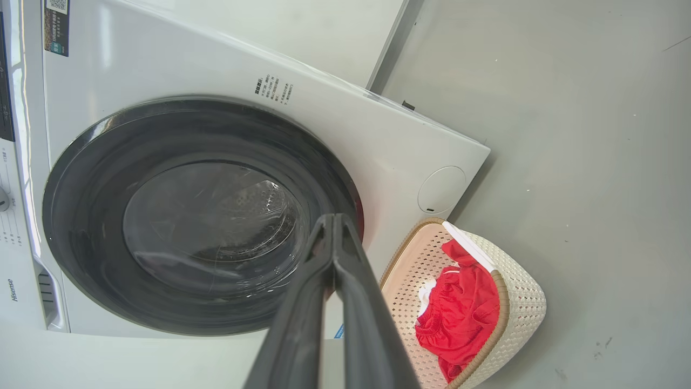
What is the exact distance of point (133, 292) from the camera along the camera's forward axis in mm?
468

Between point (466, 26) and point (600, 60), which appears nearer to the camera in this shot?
point (600, 60)

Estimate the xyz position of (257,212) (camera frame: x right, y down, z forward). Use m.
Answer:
(-0.179, -0.009, 0.524)

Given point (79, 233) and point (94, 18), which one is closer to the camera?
point (94, 18)

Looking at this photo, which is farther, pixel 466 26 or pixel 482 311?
pixel 466 26

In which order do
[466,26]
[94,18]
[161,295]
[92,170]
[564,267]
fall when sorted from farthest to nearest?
[466,26]
[161,295]
[564,267]
[92,170]
[94,18]

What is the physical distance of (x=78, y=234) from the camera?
372 mm

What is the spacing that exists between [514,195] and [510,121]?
16.0 centimetres

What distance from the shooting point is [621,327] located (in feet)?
1.052

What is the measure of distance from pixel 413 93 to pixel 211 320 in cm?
88.4

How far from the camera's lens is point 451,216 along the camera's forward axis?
631 millimetres

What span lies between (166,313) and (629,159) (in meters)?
0.808

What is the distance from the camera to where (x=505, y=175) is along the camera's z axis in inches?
20.63

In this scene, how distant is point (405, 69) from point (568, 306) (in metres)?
0.870

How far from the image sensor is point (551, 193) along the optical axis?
436mm

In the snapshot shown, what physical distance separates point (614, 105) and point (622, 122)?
0.033 m

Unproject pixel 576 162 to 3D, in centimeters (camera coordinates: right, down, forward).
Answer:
(36.3, -8.6, 41.0)

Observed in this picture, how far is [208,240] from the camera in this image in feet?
1.732

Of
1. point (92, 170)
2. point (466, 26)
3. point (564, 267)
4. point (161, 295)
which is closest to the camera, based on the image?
point (92, 170)

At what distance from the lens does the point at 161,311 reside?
50.5cm

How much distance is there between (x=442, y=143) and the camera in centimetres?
48.5

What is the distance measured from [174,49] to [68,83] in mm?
138

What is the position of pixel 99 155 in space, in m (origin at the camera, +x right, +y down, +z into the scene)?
(-0.321, -0.079, 0.329)
